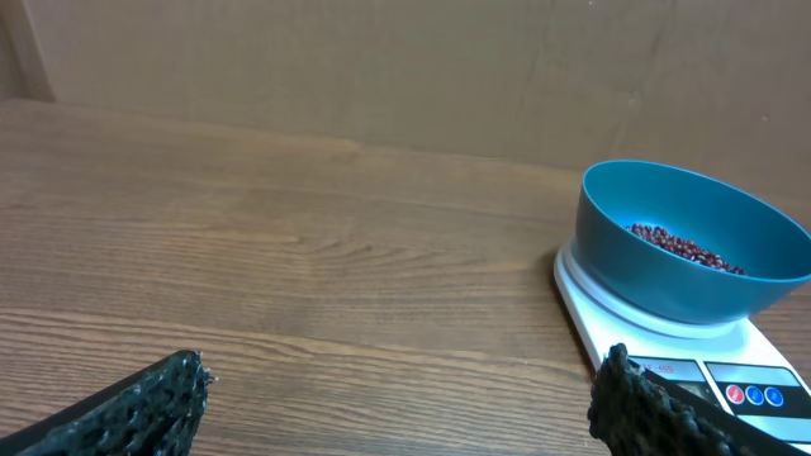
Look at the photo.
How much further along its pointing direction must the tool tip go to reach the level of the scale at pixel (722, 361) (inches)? Looks like 6.2 in.
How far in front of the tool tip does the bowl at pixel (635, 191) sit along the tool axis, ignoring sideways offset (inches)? Approx. 11.8 in.
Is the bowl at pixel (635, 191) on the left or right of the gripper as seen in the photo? I'm going with right.
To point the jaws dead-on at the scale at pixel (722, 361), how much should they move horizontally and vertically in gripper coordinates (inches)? It's 9.2 in to the right and 5.8 in down.
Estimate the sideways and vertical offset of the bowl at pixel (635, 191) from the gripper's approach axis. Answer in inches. To center the bowl at pixel (635, 191) on the tool axis, the gripper moves 8.7 in to the right and 2.7 in down.
